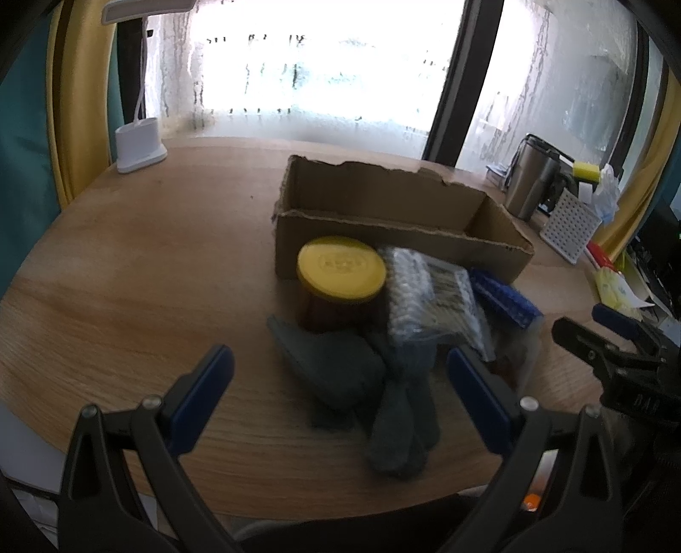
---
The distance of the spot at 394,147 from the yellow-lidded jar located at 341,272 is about 56 centimetres.
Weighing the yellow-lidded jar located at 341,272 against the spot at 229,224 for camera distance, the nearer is the yellow-lidded jar located at 341,272.
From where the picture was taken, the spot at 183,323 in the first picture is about 18 centimetres away.
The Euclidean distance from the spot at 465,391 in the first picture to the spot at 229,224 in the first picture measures 27 centimetres.
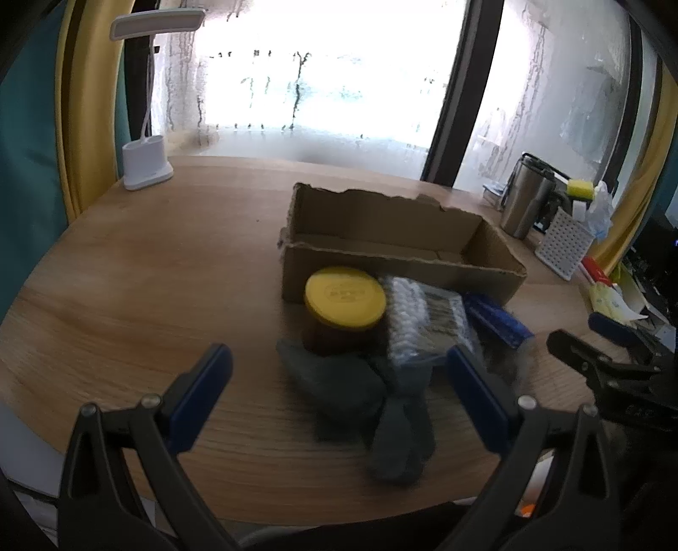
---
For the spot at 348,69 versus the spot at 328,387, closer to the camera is the spot at 328,387.
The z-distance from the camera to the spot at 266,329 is 22 centimetres.
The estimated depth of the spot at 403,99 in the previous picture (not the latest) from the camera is 51 centimetres.
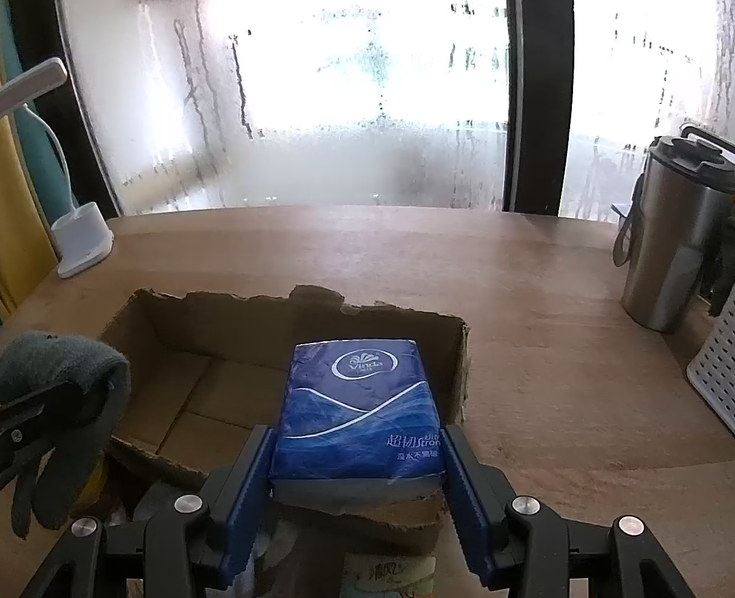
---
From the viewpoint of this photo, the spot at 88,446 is 12 centimetres away.
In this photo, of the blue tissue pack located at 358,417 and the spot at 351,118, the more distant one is the spot at 351,118.
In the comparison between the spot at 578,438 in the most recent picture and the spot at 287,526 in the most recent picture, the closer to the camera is the spot at 287,526 in the most recent picture.
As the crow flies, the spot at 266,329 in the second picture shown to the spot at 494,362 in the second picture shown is 21 centimetres.
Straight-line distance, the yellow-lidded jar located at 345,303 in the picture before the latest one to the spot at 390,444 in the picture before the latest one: 10 centimetres.
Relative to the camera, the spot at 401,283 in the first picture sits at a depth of 17 centimetres.
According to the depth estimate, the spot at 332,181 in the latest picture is 56 centimetres from the camera.
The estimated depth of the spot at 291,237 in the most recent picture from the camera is 45 centimetres.
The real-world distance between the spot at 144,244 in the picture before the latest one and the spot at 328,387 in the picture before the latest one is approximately 28 centimetres.
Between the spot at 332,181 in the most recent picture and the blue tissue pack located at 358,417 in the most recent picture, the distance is 50 centimetres.
